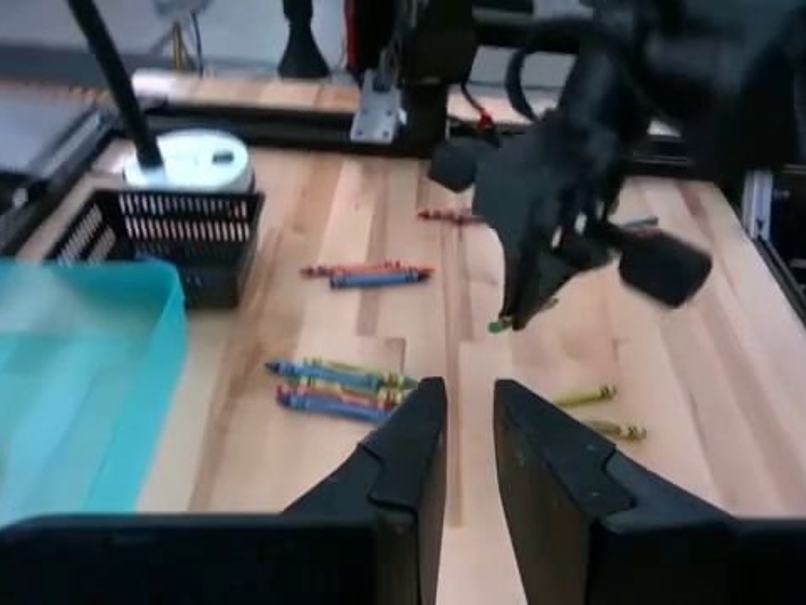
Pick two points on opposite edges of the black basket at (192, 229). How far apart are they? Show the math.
Real size ≈ 16.0 cm
Edges: (56, 246), (254, 251)
Size in the image = √((254 − 56)² + (251 − 246)²) = 198 px
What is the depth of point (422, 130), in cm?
63.2
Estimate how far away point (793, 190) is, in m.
0.647
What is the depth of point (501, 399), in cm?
9.8
